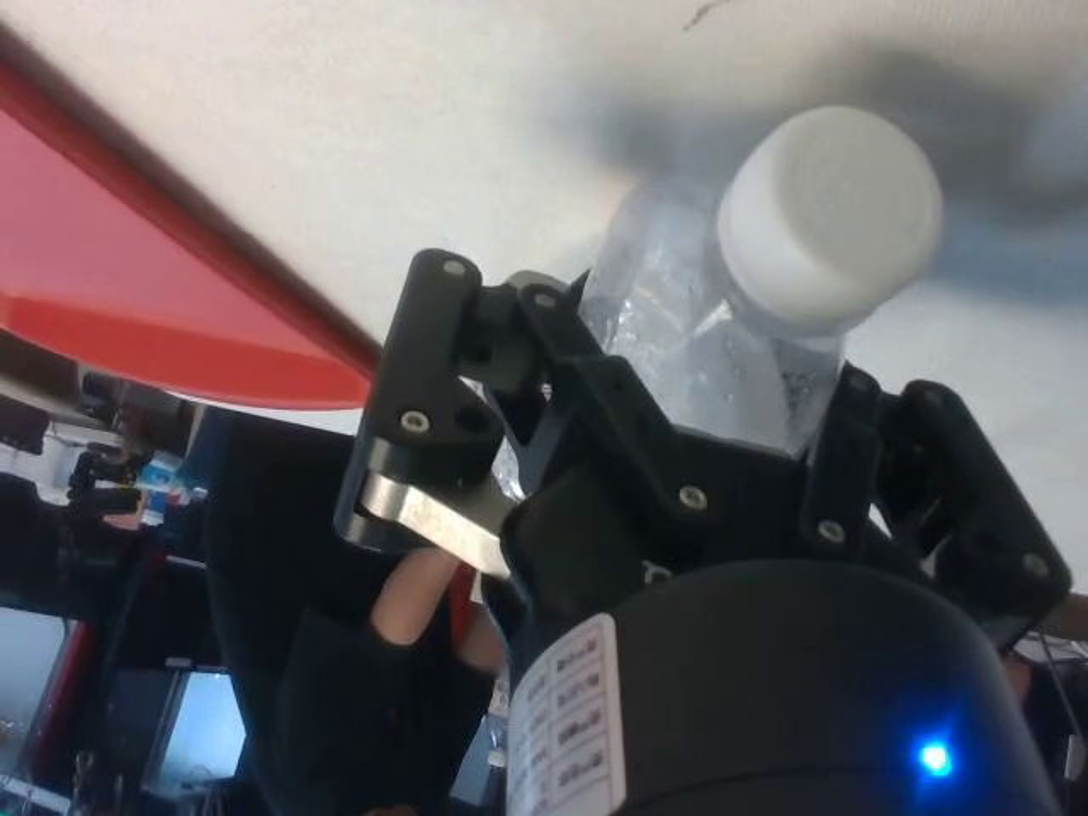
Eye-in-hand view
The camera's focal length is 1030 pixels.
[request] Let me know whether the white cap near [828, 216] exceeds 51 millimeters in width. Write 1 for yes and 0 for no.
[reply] 0
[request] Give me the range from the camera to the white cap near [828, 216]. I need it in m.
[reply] ~0.158 meters
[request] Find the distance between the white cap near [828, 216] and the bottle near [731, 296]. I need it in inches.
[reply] ~1.5 inches
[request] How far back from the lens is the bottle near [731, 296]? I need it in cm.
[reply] ~19.5 centimeters
